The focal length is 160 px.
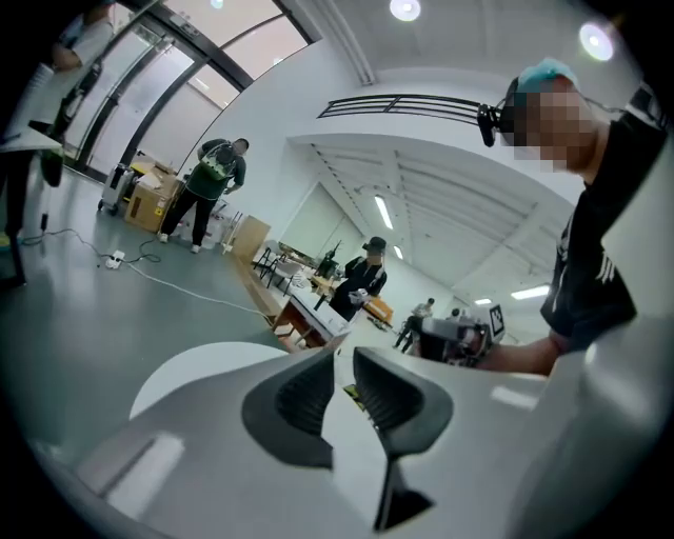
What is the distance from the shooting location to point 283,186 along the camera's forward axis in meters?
2.960

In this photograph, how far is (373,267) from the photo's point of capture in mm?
1729

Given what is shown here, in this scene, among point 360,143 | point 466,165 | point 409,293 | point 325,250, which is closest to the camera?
point 466,165

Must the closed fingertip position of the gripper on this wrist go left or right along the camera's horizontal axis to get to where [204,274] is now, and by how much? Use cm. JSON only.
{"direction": "left", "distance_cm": 156.2}

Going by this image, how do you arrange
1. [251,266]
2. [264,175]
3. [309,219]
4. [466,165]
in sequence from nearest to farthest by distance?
1. [466,165]
2. [264,175]
3. [251,266]
4. [309,219]

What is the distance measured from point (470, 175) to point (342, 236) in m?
4.266

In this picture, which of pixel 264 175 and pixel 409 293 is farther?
pixel 409 293

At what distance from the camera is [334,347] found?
1.418 metres

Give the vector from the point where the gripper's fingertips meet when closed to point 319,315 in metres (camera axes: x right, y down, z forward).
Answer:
(-0.206, 0.356, 1.208)

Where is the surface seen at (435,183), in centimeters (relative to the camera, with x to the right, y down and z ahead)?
(129.5, -117.9, 187.6)

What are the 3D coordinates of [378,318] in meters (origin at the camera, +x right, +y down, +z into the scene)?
(1.319, 1.868, 5.594)

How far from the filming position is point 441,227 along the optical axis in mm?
2806

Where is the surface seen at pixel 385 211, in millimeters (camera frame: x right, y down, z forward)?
(870, -1145, 3025)

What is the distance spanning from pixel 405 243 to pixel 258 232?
412.3cm

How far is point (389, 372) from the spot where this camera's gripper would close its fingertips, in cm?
3.4

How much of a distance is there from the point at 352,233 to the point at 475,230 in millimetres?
4031

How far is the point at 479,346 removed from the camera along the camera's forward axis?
19.7cm

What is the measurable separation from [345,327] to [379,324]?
401.5 centimetres

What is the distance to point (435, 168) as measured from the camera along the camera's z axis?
1.635m

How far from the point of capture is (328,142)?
79.50 inches

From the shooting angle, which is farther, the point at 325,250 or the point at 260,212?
the point at 325,250

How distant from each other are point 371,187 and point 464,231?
203.9 cm

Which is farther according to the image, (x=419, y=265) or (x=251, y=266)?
(x=419, y=265)

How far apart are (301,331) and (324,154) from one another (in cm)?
328.1

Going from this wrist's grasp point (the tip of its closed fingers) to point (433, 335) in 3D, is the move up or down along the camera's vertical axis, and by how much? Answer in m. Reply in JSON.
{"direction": "down", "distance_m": 0.054}

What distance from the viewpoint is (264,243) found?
10.943ft

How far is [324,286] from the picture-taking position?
3886 mm
